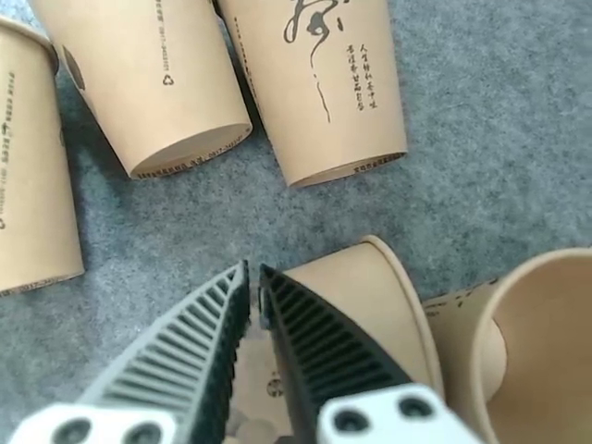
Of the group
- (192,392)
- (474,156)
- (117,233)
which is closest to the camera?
(192,392)

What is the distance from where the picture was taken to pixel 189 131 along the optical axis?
0.13m

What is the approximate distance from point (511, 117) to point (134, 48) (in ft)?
0.60

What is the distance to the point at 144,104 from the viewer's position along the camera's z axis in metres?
0.13

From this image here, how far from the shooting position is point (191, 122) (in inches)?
5.16

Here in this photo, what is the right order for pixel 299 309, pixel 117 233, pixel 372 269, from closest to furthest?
pixel 299 309 → pixel 372 269 → pixel 117 233

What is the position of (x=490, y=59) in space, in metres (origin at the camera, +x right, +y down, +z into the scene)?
(0.105, -0.082, 0.218)

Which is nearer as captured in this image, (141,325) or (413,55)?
(141,325)

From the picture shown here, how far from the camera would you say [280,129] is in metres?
0.15

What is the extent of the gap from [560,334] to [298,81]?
0.14 m

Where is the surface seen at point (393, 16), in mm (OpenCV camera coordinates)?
(53, -101, 211)

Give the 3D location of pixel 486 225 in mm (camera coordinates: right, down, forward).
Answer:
(95, 3, 202)

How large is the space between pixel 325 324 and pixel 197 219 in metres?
0.09

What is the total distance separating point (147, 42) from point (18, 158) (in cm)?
5.0

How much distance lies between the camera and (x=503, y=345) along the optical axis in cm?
18.3

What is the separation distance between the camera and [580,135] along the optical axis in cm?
22.2

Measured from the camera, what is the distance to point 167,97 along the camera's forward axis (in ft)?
0.42

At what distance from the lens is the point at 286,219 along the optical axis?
0.18 metres

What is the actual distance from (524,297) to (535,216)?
0.06 m

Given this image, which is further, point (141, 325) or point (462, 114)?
point (462, 114)

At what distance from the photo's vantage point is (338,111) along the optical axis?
141 mm

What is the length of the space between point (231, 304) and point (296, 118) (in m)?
0.07
